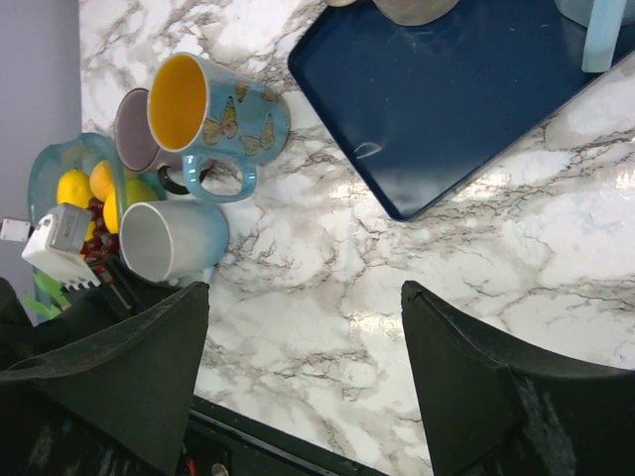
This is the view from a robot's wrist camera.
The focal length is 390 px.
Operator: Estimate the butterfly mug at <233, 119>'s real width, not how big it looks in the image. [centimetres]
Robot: 12.8
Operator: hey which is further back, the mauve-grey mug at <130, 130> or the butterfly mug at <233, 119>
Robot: mauve-grey mug
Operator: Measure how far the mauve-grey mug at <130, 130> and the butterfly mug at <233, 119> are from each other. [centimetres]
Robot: 17.7
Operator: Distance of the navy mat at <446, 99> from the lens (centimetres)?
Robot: 32.4
